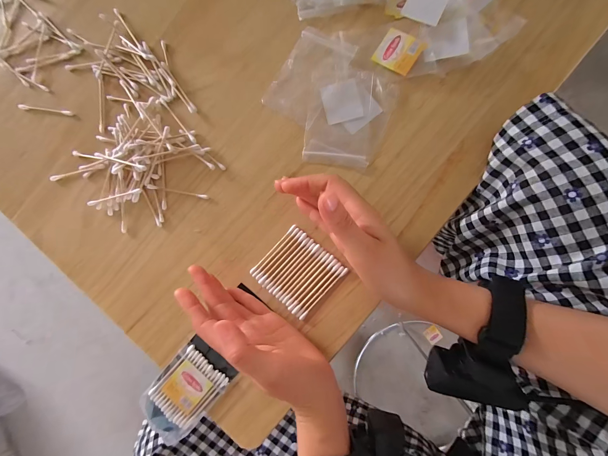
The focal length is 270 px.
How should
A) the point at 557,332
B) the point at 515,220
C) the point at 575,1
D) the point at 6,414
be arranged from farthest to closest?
the point at 6,414
the point at 575,1
the point at 515,220
the point at 557,332

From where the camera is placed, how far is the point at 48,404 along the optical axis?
0.850 m

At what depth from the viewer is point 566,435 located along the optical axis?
0.775ft

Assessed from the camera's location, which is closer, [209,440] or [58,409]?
[209,440]

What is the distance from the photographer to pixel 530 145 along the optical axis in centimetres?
23.8

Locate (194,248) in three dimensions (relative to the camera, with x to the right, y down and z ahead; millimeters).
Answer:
(-117, 22, 292)

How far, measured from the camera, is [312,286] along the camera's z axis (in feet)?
0.925

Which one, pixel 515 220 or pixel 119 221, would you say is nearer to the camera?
pixel 515 220

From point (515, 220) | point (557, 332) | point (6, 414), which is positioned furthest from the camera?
point (6, 414)

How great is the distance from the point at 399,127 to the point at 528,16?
18.5cm

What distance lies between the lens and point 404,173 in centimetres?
28.6

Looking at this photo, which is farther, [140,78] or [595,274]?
[140,78]

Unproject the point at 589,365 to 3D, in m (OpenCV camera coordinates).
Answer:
(0.199, 0.096, 0.190)

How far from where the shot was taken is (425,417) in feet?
2.413

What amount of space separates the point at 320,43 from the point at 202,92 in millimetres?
141

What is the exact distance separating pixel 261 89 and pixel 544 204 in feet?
0.940

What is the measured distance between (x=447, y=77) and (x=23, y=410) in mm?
1379

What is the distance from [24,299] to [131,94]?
0.913 meters

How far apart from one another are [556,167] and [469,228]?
81 millimetres

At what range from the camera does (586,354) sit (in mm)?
188

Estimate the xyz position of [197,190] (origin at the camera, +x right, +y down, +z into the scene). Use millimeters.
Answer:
(-115, -40, 296)

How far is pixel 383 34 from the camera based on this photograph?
0.966 feet

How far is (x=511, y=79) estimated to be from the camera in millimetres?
284
